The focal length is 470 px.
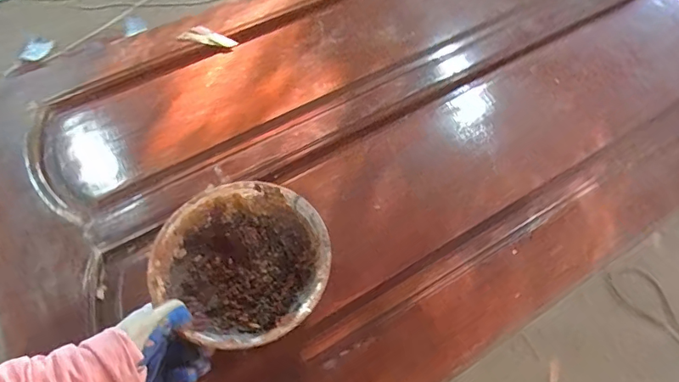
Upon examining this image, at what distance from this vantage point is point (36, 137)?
808mm

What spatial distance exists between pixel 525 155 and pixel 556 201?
0.293ft

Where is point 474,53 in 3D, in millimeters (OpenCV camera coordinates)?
(251, -255, 875)

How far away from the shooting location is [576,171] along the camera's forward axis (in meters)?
0.71

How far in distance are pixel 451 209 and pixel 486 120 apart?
189 mm

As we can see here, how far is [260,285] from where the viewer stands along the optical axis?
1.970 ft

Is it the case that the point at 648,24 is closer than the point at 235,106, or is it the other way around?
the point at 235,106

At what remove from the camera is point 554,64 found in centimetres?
85.2

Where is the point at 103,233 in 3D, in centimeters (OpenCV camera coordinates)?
(-33.7, 6.0, 67.7)

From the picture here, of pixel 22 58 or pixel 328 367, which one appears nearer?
pixel 328 367

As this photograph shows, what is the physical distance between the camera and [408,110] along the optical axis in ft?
2.62

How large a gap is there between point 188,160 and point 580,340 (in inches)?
44.94

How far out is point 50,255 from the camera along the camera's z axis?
2.149 ft

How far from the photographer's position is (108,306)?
638 mm

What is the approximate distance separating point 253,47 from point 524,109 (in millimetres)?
509

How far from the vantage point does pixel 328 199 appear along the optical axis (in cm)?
69.8

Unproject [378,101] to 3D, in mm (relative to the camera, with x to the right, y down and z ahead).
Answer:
(66, -153, 805)

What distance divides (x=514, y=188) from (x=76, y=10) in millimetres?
2521

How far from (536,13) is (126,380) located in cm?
93.8

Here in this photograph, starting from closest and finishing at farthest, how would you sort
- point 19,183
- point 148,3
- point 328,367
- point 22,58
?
point 328,367
point 19,183
point 22,58
point 148,3

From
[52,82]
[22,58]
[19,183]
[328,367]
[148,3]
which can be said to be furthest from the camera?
[148,3]

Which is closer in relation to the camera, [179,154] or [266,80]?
[179,154]

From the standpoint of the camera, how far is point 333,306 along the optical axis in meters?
0.60
